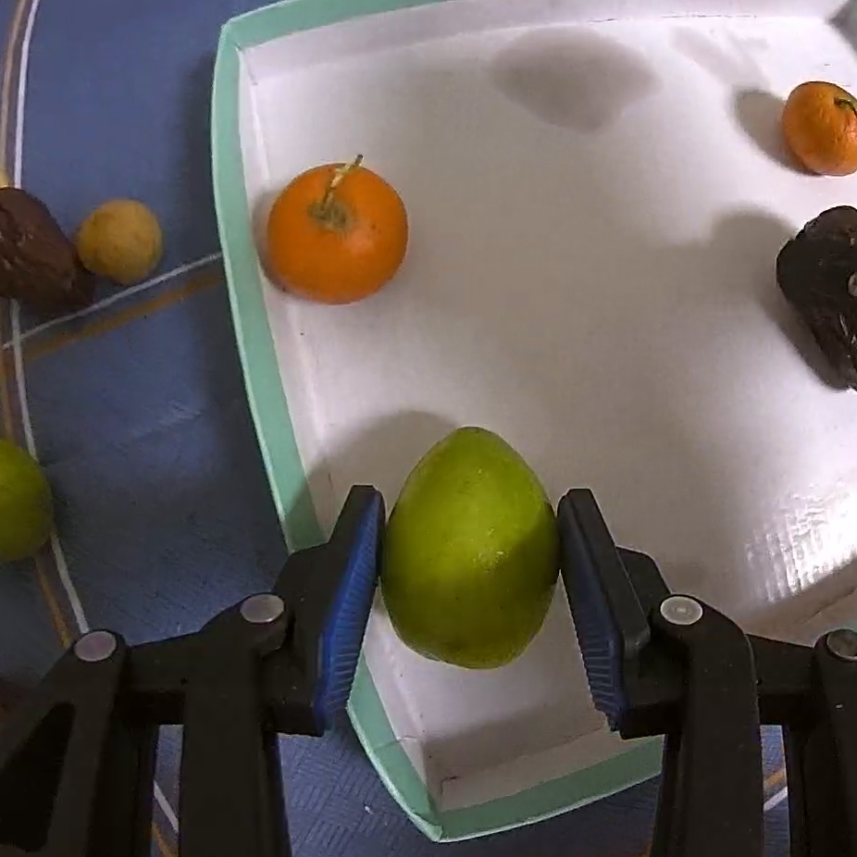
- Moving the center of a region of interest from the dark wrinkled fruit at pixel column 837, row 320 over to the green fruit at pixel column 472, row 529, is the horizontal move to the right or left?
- left
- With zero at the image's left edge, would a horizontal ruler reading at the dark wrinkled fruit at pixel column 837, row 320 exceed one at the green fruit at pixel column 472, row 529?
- yes
